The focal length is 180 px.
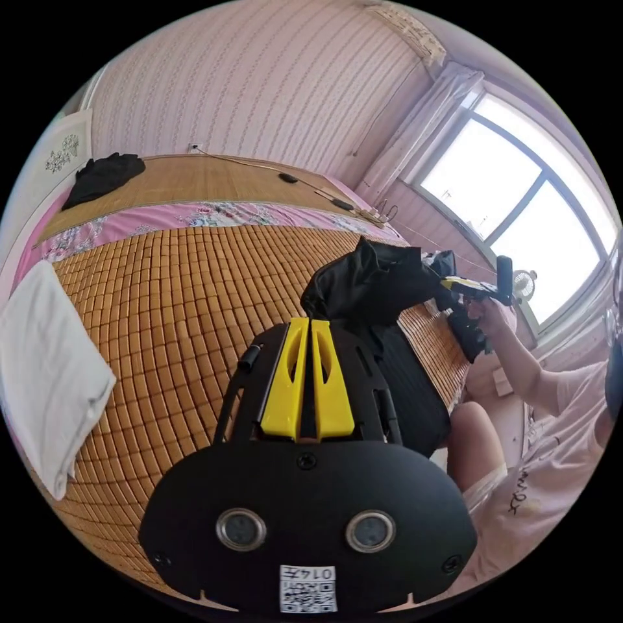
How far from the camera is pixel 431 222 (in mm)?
1399

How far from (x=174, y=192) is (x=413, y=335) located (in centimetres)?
106.7

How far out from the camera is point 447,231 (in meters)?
1.311

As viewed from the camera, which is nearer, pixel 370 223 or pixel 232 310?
pixel 232 310

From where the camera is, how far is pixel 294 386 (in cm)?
7.6

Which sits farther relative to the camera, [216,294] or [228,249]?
[228,249]

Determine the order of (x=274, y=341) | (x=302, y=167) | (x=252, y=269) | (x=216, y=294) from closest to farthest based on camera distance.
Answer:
1. (x=274, y=341)
2. (x=216, y=294)
3. (x=252, y=269)
4. (x=302, y=167)

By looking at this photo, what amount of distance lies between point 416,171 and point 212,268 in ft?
7.182

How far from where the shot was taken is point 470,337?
656 mm

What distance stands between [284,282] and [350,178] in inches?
74.92

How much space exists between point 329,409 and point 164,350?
0.317 metres

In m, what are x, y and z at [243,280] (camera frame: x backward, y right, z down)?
(-0.409, -0.164, -0.087)

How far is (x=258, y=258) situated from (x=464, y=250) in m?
1.751

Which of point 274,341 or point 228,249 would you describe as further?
point 228,249

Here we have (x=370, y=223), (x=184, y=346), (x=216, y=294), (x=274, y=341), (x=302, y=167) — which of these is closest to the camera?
(x=274, y=341)

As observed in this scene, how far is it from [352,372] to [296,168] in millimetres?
1771

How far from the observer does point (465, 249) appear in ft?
4.034

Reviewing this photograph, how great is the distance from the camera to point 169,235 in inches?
15.04

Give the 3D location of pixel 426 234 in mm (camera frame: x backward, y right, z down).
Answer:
(-1476, 1101, -808)

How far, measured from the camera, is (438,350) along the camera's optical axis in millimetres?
592

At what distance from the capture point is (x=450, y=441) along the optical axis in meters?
0.398

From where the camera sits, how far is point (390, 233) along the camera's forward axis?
1.124 metres

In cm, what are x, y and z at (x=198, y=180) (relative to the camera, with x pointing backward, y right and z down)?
(-61.3, -54.5, -65.1)
